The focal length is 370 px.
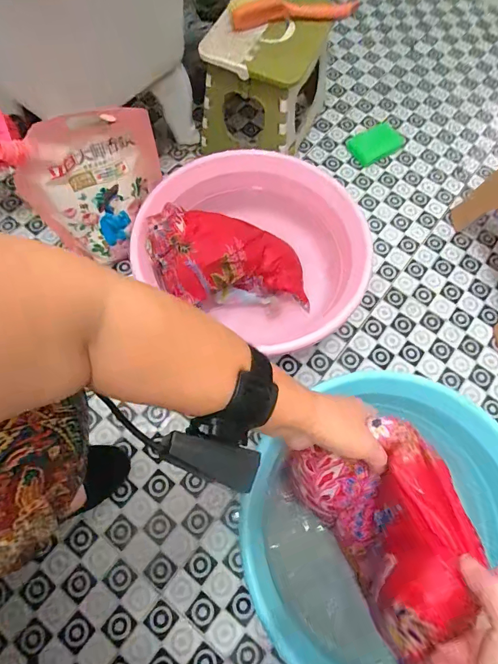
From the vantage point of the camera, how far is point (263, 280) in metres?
0.577

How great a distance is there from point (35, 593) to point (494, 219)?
0.987 metres

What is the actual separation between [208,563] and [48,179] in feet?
1.822

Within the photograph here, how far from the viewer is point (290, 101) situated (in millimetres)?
641

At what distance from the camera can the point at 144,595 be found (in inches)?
19.29

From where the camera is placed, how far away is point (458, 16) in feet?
3.253

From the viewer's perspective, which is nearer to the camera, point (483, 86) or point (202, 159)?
point (202, 159)

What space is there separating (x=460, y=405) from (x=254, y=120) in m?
0.717

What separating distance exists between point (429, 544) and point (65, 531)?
0.459 m

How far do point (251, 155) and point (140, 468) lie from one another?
524mm

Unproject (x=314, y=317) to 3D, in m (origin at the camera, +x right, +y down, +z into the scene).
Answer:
(0.109, -0.025, 0.614)

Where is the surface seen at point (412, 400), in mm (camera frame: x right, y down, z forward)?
(214, 89, 485)

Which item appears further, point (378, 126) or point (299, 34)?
point (378, 126)

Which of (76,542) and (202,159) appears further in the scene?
(202,159)

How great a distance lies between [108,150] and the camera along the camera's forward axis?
1.718 feet

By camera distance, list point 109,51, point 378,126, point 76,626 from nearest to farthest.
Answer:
1. point 76,626
2. point 109,51
3. point 378,126

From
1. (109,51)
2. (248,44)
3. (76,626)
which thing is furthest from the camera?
(248,44)

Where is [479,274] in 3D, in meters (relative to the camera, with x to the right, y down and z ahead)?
(0.433, -0.108, 0.696)

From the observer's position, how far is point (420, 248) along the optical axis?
2.338 feet

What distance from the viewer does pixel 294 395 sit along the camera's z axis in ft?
0.927

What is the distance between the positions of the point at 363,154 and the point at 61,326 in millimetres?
791

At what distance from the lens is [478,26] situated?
3.175 ft

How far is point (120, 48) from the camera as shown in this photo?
0.596 m
